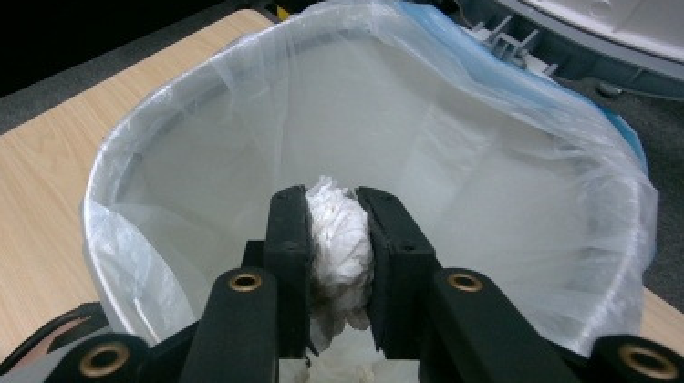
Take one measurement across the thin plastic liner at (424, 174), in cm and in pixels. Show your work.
True size: about 22.3 cm
Opposite edges: (93, 166), (649, 180)
Apparent size = sqrt((649 - 93)^2 + (180 - 166)^2) = 556 px
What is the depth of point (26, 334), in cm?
36.4
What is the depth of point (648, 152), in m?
1.29
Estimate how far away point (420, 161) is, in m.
0.26
